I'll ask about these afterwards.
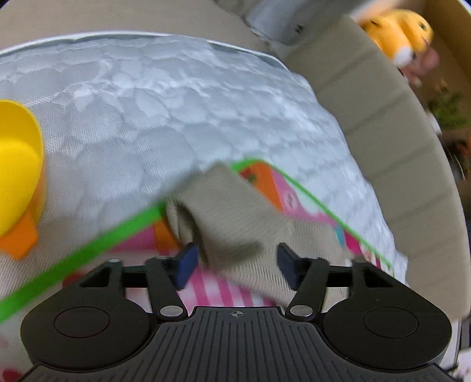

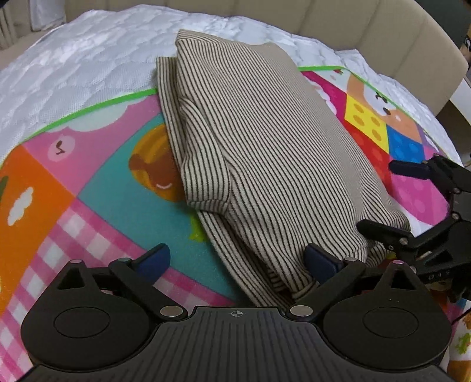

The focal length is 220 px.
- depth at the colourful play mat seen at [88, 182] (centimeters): 14.9
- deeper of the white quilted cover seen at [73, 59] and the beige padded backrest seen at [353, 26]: beige padded backrest
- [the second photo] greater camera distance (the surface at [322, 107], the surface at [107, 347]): surface at [322, 107]
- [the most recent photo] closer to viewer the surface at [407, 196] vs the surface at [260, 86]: surface at [260, 86]
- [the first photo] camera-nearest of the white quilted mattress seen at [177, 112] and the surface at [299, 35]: white quilted mattress seen at [177, 112]
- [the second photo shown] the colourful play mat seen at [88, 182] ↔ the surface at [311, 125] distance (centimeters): 21.2
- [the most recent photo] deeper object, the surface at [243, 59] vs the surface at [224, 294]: surface at [243, 59]
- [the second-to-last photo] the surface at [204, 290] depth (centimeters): 19.2
